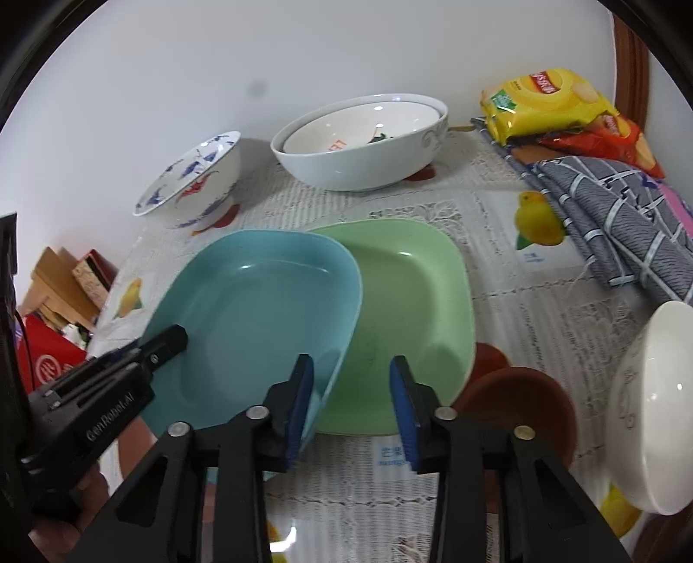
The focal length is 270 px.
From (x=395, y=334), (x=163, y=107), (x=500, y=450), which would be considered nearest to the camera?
(x=500, y=450)

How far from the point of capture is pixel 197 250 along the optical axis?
11.14 inches

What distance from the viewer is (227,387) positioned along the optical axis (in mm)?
138

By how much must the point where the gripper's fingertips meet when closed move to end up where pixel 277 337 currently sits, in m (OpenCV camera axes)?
(-0.044, -0.012, 0.020)

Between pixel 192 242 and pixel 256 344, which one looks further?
pixel 192 242

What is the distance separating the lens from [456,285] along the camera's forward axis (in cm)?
15.9

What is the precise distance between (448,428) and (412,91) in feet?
1.312

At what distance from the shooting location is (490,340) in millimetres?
148

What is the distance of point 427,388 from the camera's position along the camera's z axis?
9.1 centimetres

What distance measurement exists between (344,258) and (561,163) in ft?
0.693

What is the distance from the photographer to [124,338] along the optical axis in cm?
23.4

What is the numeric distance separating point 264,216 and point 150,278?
185 mm

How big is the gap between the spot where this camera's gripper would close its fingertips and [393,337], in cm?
4.5

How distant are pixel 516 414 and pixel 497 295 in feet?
0.276

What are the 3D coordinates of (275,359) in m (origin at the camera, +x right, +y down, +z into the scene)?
(-0.042, 0.036, 0.141)

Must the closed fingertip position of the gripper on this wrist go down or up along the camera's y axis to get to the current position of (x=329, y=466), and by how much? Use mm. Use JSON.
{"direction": "down", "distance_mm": 60}

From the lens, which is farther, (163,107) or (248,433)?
(163,107)

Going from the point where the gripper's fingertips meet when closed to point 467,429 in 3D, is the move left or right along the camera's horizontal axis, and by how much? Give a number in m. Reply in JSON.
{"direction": "right", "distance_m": 0.033}

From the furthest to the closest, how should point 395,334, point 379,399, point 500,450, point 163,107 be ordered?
1. point 163,107
2. point 395,334
3. point 379,399
4. point 500,450

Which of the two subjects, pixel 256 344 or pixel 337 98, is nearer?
pixel 256 344

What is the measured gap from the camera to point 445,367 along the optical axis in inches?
5.46

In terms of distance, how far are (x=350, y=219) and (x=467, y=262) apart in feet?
0.352

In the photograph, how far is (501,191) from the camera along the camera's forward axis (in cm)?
21.5

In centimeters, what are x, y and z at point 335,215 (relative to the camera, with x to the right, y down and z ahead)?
(-1.5, -7.5, 24.2)

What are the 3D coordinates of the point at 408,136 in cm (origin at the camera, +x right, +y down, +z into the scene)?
(4.5, -12.7, 18.3)

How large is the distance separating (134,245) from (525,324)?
58.3 cm

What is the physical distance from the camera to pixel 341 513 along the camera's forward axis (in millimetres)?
111
